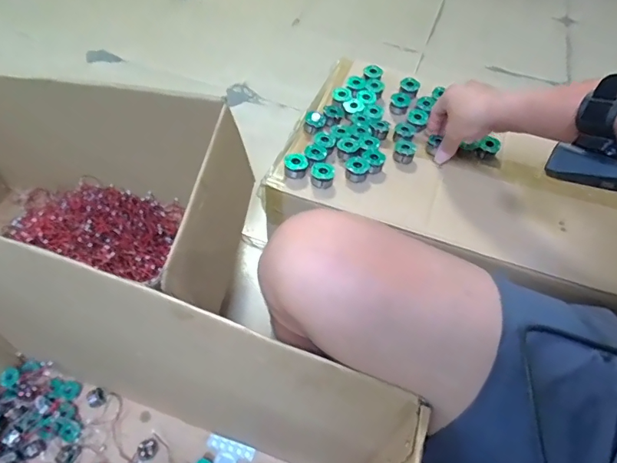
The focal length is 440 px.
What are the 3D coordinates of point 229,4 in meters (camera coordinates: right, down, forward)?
(-0.319, -0.920, 1.780)

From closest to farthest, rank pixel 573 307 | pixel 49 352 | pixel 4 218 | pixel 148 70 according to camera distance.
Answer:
pixel 573 307 < pixel 49 352 < pixel 4 218 < pixel 148 70

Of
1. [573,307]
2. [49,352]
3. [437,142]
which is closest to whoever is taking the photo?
[573,307]

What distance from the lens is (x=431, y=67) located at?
1526 mm

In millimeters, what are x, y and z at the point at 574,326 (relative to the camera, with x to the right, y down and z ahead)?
(232, 83, 383)

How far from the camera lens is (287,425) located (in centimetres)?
56.5

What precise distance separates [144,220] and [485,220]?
2.341 feet

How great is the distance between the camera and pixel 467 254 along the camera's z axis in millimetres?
536

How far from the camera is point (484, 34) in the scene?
5.792 ft

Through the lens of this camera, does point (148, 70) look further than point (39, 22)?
No

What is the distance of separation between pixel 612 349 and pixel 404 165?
346 mm

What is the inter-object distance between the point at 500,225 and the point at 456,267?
0.228 m

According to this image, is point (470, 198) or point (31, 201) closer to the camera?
point (470, 198)

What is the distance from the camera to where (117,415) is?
765 millimetres

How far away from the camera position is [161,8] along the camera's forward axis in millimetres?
1769

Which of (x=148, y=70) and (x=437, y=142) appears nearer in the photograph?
(x=437, y=142)

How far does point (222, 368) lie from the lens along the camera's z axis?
0.492 metres

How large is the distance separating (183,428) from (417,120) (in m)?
0.650

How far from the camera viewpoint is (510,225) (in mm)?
568

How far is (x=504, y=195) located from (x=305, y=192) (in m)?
0.276

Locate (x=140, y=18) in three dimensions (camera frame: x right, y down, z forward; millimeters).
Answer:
(-648, -825, 1694)

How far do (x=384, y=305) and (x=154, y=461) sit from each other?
585 millimetres

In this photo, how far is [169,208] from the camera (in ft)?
3.445
